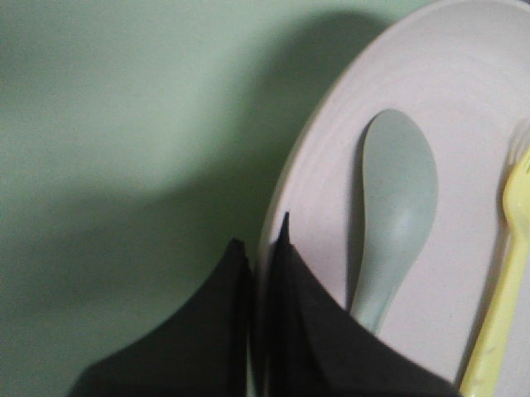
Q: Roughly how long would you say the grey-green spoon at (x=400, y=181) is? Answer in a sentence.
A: End to end, the grey-green spoon at (x=400, y=181) spans about 8.1 cm.
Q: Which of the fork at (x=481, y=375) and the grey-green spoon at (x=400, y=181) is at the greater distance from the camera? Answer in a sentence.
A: Of the pair the fork at (x=481, y=375) and the grey-green spoon at (x=400, y=181), the one farther out is the fork.
